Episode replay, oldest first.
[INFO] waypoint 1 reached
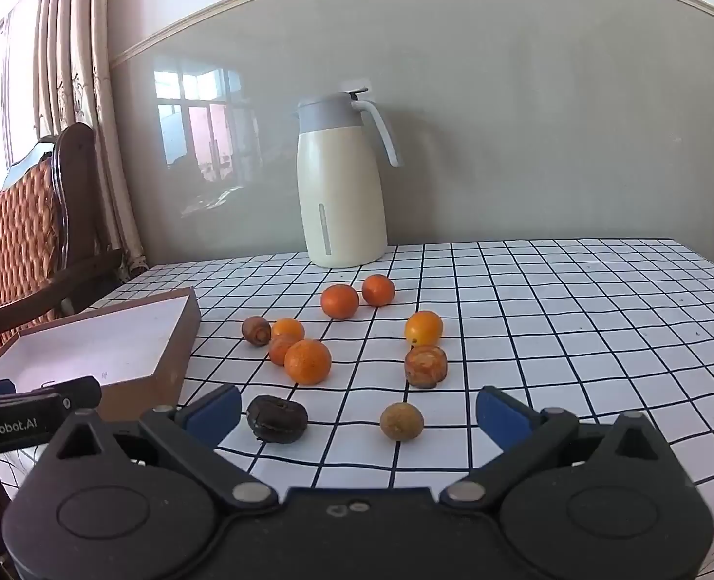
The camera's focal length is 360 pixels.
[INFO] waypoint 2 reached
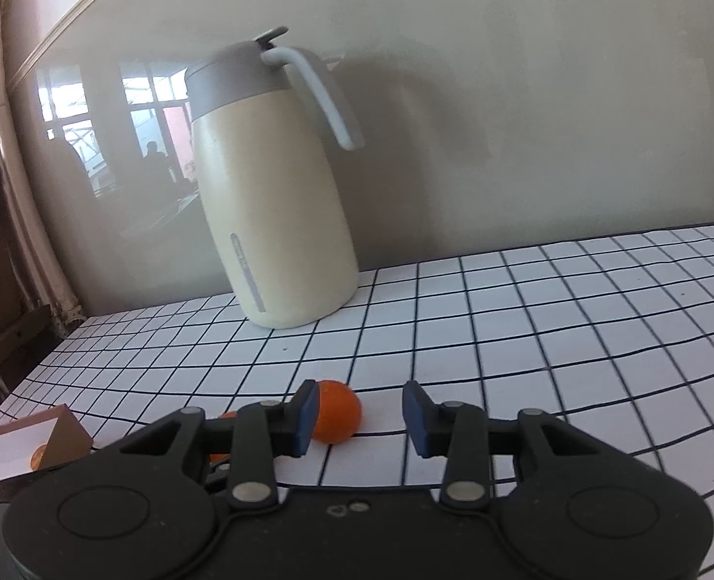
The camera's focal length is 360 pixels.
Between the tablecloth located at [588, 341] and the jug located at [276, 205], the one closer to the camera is the tablecloth.
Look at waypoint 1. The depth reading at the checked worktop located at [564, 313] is 34 centimetres.
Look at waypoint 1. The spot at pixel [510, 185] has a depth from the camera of 59 centimetres.
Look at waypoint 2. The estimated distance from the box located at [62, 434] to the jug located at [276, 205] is 27 centimetres.
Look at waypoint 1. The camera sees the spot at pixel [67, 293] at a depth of 57 centimetres.
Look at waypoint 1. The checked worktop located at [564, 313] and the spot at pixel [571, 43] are 51 centimetres apart.
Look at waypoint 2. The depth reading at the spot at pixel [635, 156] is 32 centimetres.
